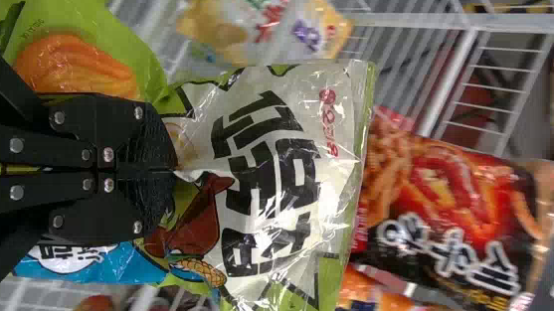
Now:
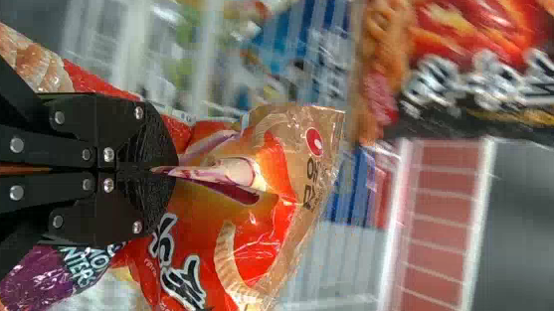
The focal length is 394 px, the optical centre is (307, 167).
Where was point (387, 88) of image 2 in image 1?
[364, 222]
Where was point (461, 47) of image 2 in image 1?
[437, 216]
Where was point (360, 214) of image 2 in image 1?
hidden
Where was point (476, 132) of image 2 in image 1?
[427, 287]
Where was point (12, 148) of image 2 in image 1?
on the gripper
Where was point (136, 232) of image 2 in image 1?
on the gripper
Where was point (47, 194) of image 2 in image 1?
on the gripper
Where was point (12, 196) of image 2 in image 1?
on the gripper
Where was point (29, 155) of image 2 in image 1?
on the gripper
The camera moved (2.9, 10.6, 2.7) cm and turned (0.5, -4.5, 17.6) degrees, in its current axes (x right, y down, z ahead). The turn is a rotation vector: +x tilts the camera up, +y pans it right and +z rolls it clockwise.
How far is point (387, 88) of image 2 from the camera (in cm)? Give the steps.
Same point in image 1: (364, 222)
Lens distortion: small
With the camera's turn undone = (364, 222) rotated by (-0.5, 4.5, -17.6) degrees = (410, 201)
Disparity in y = 201 − 88 = 113 px
Pixels from centre = 201 − 167 = 34 px
Depth = (focal length × move down − pixels from centre × move ahead) ÷ disparity = (394 × 10.6 − 34 × 2.7) ÷ 113 = (4176.4 − 91.8) ÷ 113 = 4084.6 ÷ 113 = 36.1 cm
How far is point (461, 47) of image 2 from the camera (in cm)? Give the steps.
Same point in image 1: (437, 216)
Lens distortion: small
With the camera's turn undone = (437, 216) rotated by (-0.5, 4.5, -17.6) degrees = (482, 173)
Disparity in y = 173 − 47 = 126 px
Pixels from centre = 173 − 167 = 6 px
Depth = (focal length × move down − pixels from centre × move ahead) ÷ disparity = (394 × 10.6 − 6 × 2.7) ÷ 126 = (4176.4 − 16.2) ÷ 126 = 4160.2 ÷ 126 = 33.0 cm
